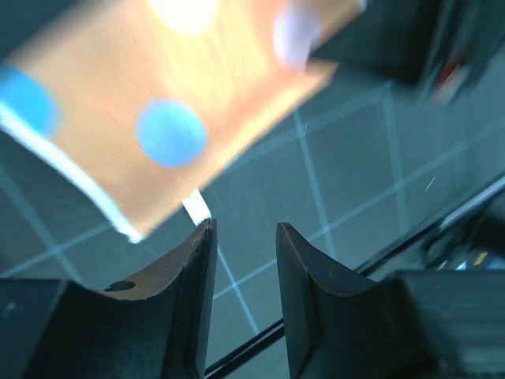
The distance between the camera and the towel at (139, 96) comes out to 8.0 inches.
I need to move sideways to line up with the towel at (139, 96), and the move is 2.8 inches left.
